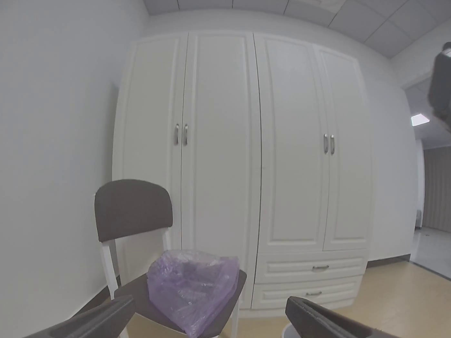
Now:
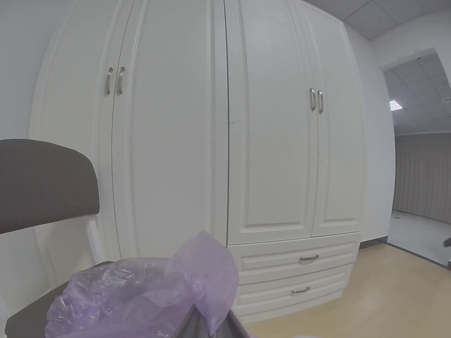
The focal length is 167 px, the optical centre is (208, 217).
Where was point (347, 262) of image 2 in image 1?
[355, 274]
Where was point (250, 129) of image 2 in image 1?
[277, 172]
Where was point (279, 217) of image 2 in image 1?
[296, 234]
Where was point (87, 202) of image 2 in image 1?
[167, 220]
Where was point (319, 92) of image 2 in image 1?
[331, 136]
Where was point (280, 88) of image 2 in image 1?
[300, 137]
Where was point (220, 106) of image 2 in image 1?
[255, 155]
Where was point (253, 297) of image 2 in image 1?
[275, 295]
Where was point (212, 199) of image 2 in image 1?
[249, 221]
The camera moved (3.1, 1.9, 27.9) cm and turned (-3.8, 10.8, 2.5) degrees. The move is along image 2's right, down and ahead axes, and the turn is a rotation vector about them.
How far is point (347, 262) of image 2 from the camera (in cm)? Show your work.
Match in image 1: (355, 274)
Lens distortion: too large to triangulate
Depth ≈ 75.2 cm
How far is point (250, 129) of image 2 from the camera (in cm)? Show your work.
Match in image 1: (277, 172)
Lens distortion: too large to triangulate
Depth ≈ 54.4 cm
